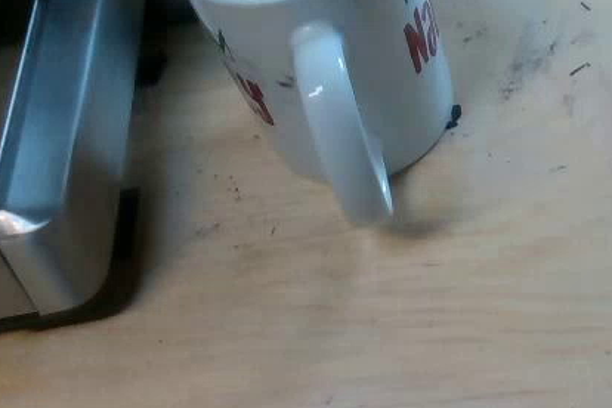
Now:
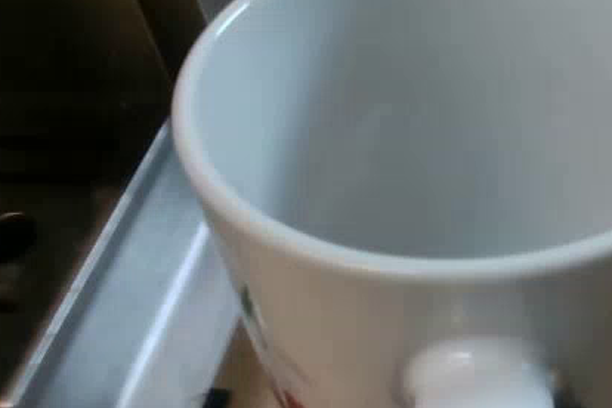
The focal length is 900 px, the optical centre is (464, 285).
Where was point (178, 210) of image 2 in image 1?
[59, 53]
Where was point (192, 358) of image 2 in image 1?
[103, 155]
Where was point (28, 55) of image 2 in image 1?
out of view
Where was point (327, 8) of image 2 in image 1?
out of view
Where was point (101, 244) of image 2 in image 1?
[11, 87]
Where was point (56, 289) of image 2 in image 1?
out of view
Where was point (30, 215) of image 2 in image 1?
out of view
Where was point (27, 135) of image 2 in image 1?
out of view
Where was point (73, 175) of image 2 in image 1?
out of view
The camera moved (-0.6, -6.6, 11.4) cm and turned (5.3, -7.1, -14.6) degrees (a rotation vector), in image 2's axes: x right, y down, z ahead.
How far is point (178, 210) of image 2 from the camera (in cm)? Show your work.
Same point in image 1: (59, 53)
Lens distortion: small
With the camera's turn undone = (59, 53) rotated by (-5.3, 7.1, 14.6) degrees = (249, 73)
Shift in y = 73 - 210 = -137 px
Pixels from centre = 73 - 285 = -212 px
Depth = (focal length · move down - pixels from centre · move ahead) / shift = (900 · (-6.6) - (-212) · 11.4) / (-137) = (-5940 - (-2416.8)) / (-137) = -3523.2 / (-137) = 25.7 cm
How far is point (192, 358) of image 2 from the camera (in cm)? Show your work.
Same point in image 1: (103, 155)
Lens distortion: small
With the camera's turn undone = (103, 155) rotated by (-5.3, 7.1, 14.6) degrees = (261, 173)
Shift in y = 173 - 358 = -185 px
Pixels from centre = 173 - 285 = -112 px
Depth = (focal length · move down - pixels from centre · move ahead) / shift = (900 · (-6.6) - (-112) · 11.4) / (-185) = (-5940 - (-1276.8)) / (-185) = -4663.2 / (-185) = 25.2 cm
